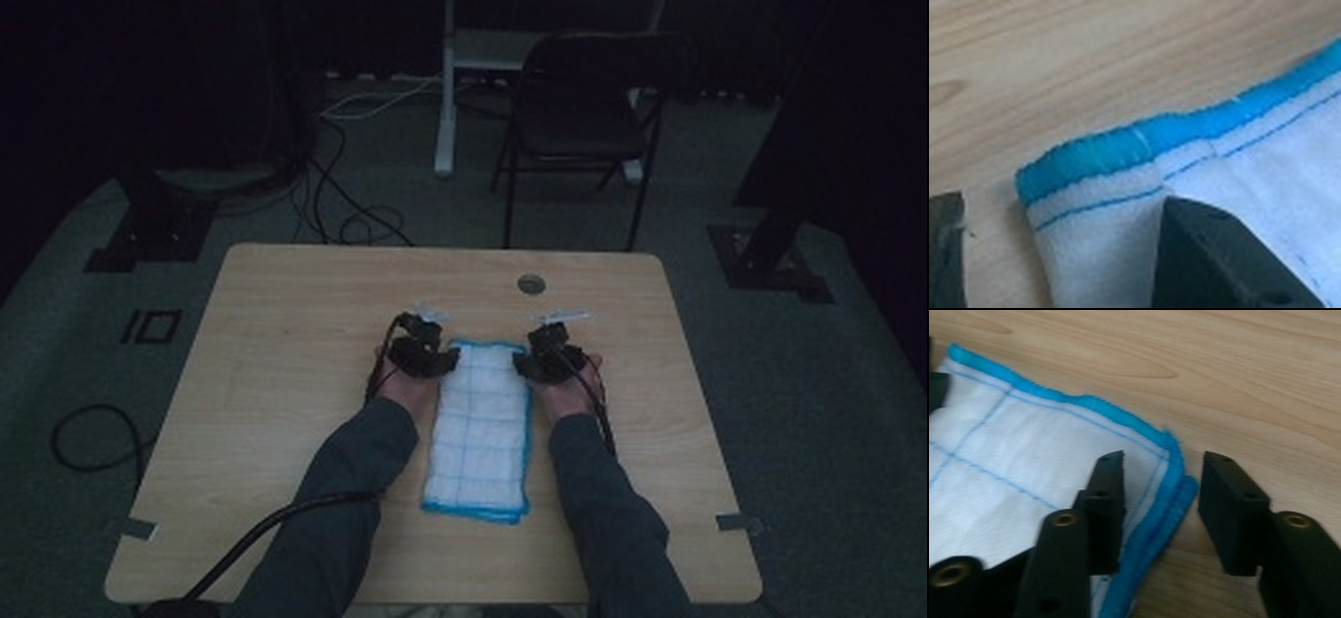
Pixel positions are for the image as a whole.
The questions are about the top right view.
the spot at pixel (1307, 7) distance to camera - 16.9 cm
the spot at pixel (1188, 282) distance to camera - 8.6 cm
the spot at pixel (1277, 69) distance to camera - 15.5 cm
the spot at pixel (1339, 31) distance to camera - 16.7 cm
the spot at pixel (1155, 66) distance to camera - 14.6 cm
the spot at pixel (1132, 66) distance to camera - 14.5 cm
